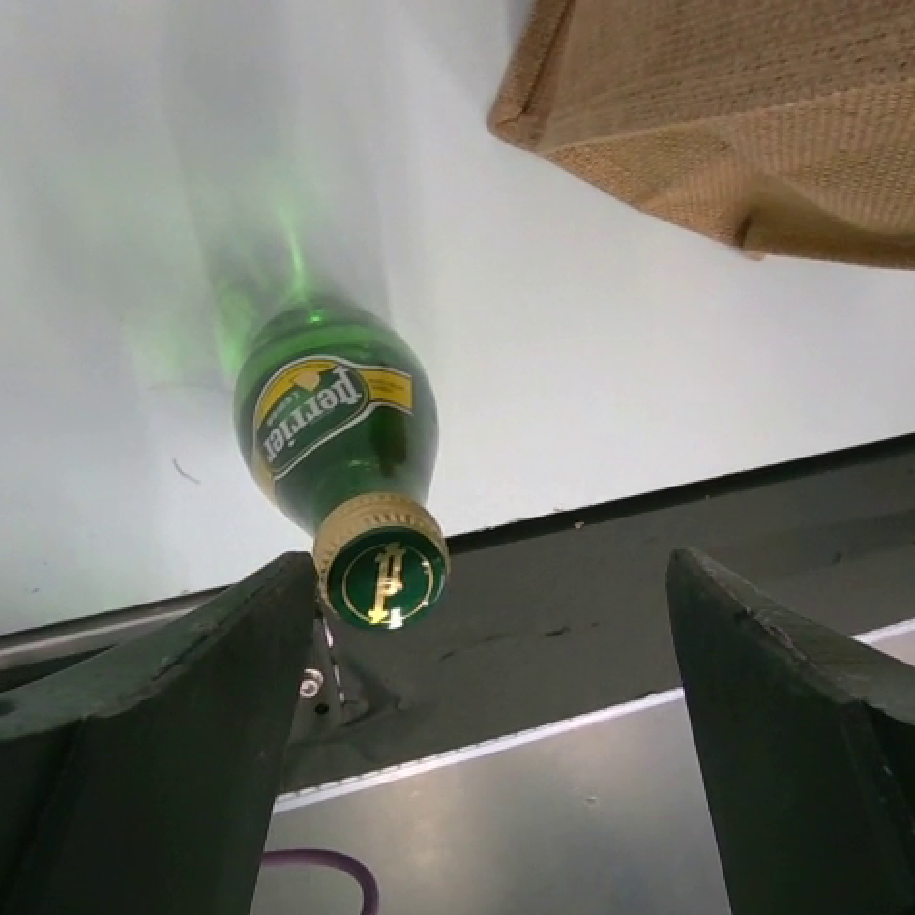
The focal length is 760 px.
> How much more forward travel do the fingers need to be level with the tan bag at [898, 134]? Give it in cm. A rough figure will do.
11 cm.
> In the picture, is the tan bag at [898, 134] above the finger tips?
Yes.
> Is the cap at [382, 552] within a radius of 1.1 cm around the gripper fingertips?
No.
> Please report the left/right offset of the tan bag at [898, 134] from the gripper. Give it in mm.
Right: 108 mm.
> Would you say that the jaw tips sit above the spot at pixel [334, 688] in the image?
Yes.
